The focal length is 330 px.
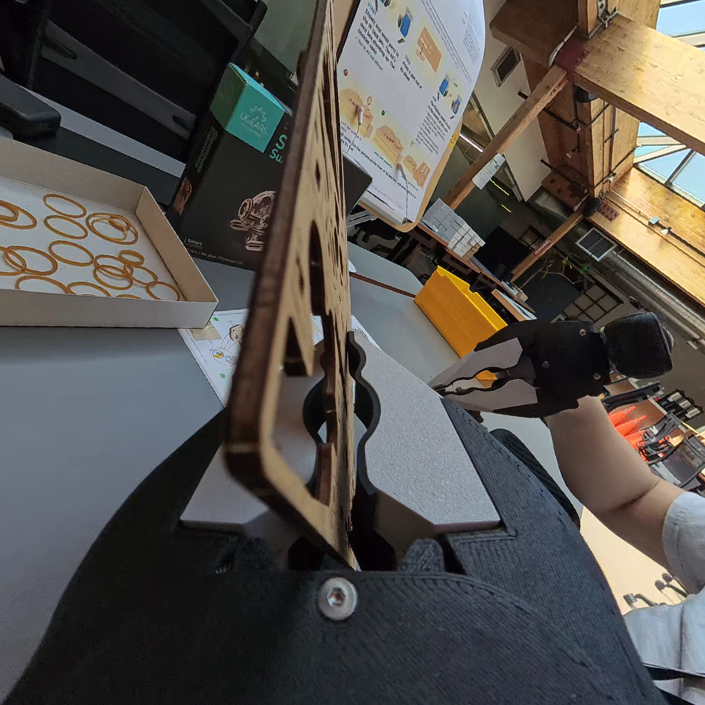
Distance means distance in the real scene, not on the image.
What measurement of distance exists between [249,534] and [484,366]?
296 mm

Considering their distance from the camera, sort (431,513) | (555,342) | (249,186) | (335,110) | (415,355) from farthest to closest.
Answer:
(415,355), (249,186), (555,342), (335,110), (431,513)

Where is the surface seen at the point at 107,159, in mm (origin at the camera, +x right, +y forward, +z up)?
(-283, 391, 221)

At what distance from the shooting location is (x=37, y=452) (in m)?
0.162

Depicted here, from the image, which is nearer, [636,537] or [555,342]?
[555,342]

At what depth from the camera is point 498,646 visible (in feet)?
0.144

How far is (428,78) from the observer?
535 mm

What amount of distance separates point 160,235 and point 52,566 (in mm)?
285

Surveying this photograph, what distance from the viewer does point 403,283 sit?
3.060 feet

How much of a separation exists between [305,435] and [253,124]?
31.3cm

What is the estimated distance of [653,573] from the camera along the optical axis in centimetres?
268.4

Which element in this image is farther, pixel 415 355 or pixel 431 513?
pixel 415 355

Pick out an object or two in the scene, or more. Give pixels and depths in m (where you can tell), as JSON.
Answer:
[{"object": "poster board", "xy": [414, 77], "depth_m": 0.516}, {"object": "white tray", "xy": [79, 312], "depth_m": 0.212}, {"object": "laser-cut plywood parts sheet", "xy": [302, 271]}, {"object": "yellow bin", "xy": [456, 314], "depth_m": 0.782}]

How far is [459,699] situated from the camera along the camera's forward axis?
3.9cm

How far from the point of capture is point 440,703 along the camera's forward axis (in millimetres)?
39

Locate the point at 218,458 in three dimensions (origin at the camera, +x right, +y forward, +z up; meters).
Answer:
(-0.031, 0.076, -0.025)

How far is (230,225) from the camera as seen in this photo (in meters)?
0.360

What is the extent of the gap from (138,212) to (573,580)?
431mm
